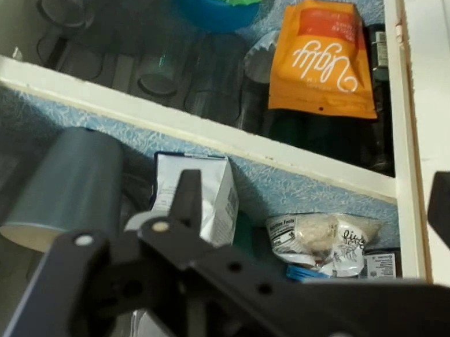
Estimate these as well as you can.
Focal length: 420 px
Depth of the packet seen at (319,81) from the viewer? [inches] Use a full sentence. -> The packet seen at (319,81) is at a depth of 22.1 in.
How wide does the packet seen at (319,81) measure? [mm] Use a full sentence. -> The packet seen at (319,81) is approximately 126 mm in width.
